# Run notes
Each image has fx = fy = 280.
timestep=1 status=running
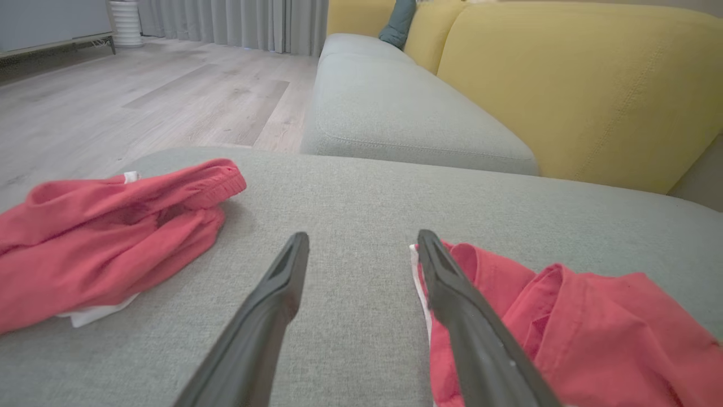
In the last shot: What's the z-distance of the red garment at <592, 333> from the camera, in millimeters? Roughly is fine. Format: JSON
{"value_mm": 149}
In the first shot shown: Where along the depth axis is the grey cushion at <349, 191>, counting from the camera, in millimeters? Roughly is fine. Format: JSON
{"value_mm": 326}
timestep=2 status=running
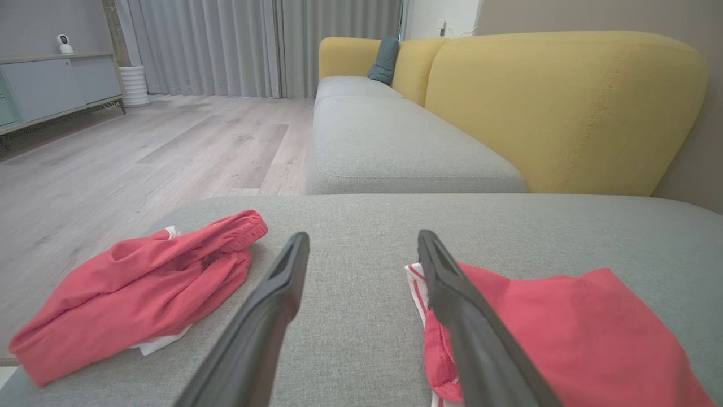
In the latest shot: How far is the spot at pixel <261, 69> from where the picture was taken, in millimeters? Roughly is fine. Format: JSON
{"value_mm": 3328}
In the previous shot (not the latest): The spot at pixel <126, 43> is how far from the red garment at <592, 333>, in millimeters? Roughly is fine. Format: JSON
{"value_mm": 3596}
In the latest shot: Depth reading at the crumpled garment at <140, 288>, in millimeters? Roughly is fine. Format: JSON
{"value_mm": 210}
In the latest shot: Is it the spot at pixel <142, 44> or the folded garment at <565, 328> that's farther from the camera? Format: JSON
{"value": "spot at pixel <142, 44>"}
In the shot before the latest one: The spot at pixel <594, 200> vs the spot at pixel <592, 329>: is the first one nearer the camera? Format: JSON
{"value": false}
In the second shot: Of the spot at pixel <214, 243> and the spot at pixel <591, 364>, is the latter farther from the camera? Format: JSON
{"value": false}
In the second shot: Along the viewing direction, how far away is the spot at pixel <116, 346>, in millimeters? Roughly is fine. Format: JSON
{"value_mm": 196}
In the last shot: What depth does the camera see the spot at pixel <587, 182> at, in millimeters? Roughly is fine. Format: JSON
{"value_mm": 653}
